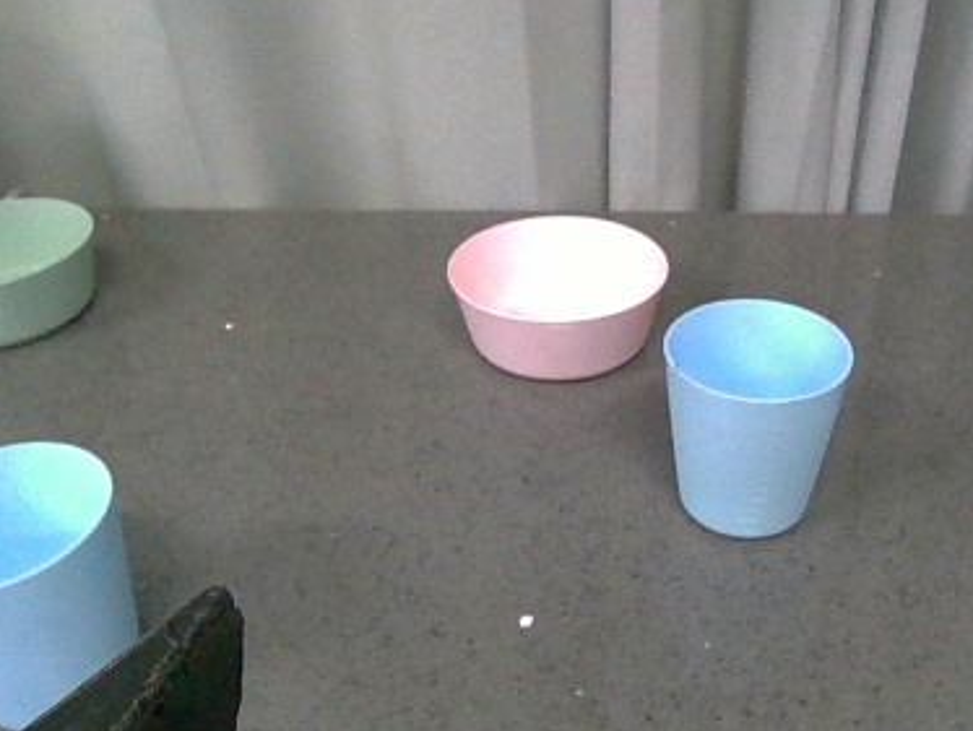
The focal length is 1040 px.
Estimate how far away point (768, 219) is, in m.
0.724
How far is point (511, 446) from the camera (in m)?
0.502
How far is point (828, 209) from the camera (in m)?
0.731
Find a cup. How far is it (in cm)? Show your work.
Pixel: (755, 368)
Edges: (759, 300), (759, 537)
Span in pixels = 537 − 300 = 237 px
Physical span ≈ 10.3 cm
Depth = focal length × physical span ÷ span in pixels = 1040 × 10.3 ÷ 237 = 45.2 cm
